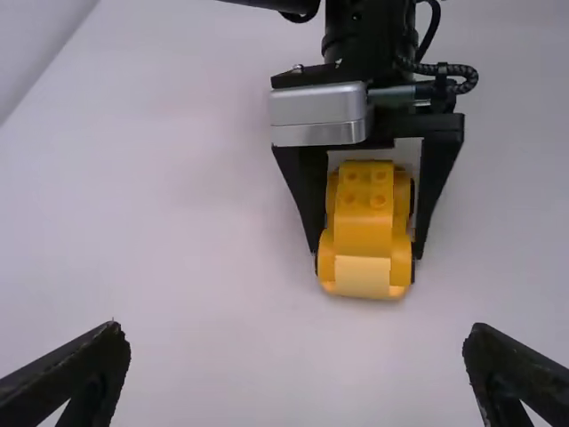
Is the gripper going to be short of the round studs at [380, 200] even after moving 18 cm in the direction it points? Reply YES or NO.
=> NO
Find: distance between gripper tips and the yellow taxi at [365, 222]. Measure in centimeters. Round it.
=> Measured from the fingertips, the yellow taxi at [365, 222] is 11 cm away.
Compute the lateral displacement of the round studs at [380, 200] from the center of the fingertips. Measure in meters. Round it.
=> The side-to-side move that centers the gripper on the round studs at [380, 200] is 0.05 m to the right.
